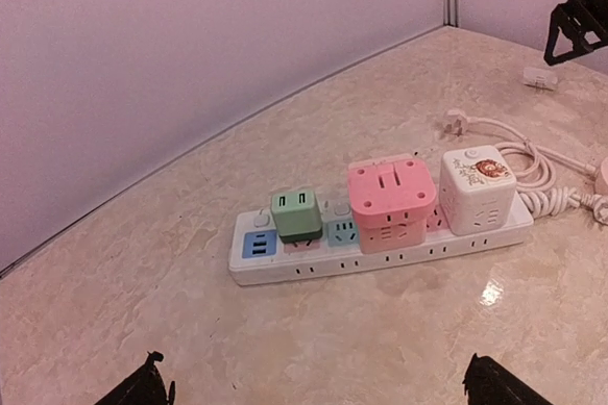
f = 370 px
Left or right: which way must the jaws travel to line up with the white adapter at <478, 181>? Right
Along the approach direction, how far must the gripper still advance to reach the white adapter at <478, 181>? Around 20cm
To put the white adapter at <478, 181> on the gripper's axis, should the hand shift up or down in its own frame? Down
